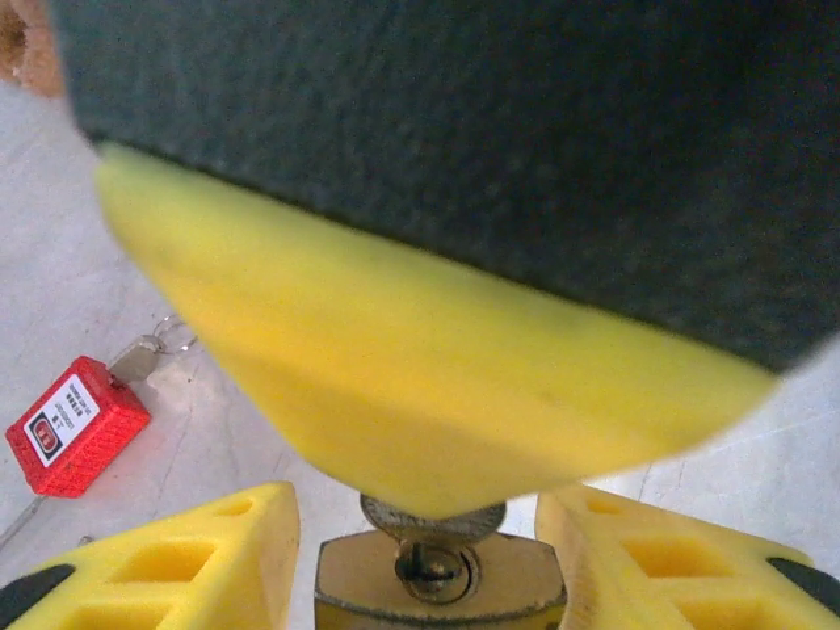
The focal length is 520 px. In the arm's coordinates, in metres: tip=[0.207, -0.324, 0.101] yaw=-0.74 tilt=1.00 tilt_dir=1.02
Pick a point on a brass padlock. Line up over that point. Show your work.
Brass padlock: pixel (440, 595)
Going straight down, the gripper lands at: (488, 552)
Offset right in the picture ≈ 0.012 m, ignoring height (the point only appears left of the landing spot because of the viewpoint)
Offset up in the picture ≈ -0.015 m
Picture right, in the arm's axes = (cos(yaw), sin(yaw)) = (cos(-0.74), sin(-0.74)) = (0.738, -0.674)
Picture up, in the arm's axes = (-sin(yaw), cos(yaw)) = (0.674, 0.738)
Move = offset right × picture right + offset up × picture up = 0.012 × (0.738, -0.674) + (-0.015) × (0.674, 0.738) = (-0.001, -0.019) m
Goal = tip + move = (0.207, -0.324) + (-0.001, -0.019) = (0.206, -0.343) m
Length of the move = √((-0.001)² + (-0.019)²) = 0.019 m
Lined up before moving (within 0.02 m)? 0.019 < 0.02, so yes
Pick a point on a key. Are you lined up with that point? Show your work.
Key: pixel (433, 519)
Going straight down, the gripper lands at: (488, 552)
Offset right in the picture ≈ 0.013 m, ignoring height (the point only appears left of the landing spot because of the viewpoint)
Offset up in the picture ≈ -0.008 m, ignoring height (the point only appears above the landing spot because of the viewpoint)
Picture right, in the arm's axes = (cos(yaw), sin(yaw)) = (cos(-0.74), sin(-0.74)) = (0.738, -0.674)
Picture up, in the arm's axes = (-sin(yaw), cos(yaw)) = (0.674, 0.738)
Move = offset right × picture right + offset up × picture up = 0.013 × (0.738, -0.674) + (-0.008) × (0.674, 0.738) = (0.004, -0.015) m
Goal = tip + move = (0.207, -0.324) + (0.004, -0.015) = (0.211, -0.339) m
Length of the move = √(0.004² + (-0.015)²) = 0.016 m
Lined up (within 0.02 m)? 0.016 < 0.02, so yes
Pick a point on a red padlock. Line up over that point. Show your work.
Red padlock: pixel (78, 425)
Going straight down, the gripper lands at: (488, 552)
Offset right in the picture ≈ -0.159 m
Offset up in the picture ≈ 0.048 m
Picture right, in the arm's axes = (cos(yaw), sin(yaw)) = (cos(-0.74), sin(-0.74)) = (0.738, -0.674)
Picture up, in the arm's axes = (-sin(yaw), cos(yaw)) = (0.674, 0.738)
Move = offset right × picture right + offset up × picture up = -0.159 × (0.738, -0.674) + 0.048 × (0.674, 0.738) = (-0.085, 0.143) m
Goal = tip + move = (0.207, -0.324) + (-0.085, 0.143) = (0.122, -0.181) m
Length of the move = √((-0.085)² + 0.143²) = 0.166 m
Lined up before moving (within 0.02 m)? 0.166 ≥ 0.02, so no
